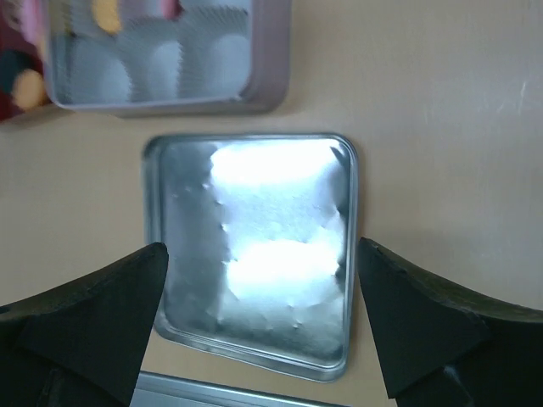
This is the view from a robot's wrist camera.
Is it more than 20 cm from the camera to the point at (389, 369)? No.
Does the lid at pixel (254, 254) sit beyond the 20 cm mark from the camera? Yes.
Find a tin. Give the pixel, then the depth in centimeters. (263, 80), 20.8 cm
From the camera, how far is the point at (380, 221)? 23.3 cm.
